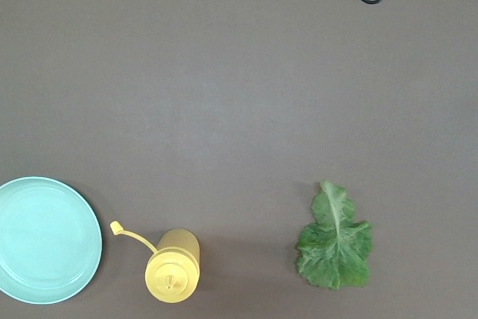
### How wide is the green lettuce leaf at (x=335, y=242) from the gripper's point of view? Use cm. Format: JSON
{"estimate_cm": 10.8}

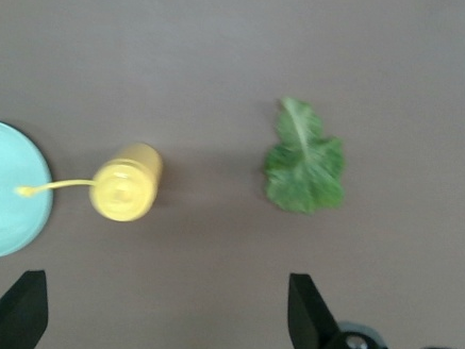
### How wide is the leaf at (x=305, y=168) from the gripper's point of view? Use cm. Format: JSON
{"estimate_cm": 11.1}

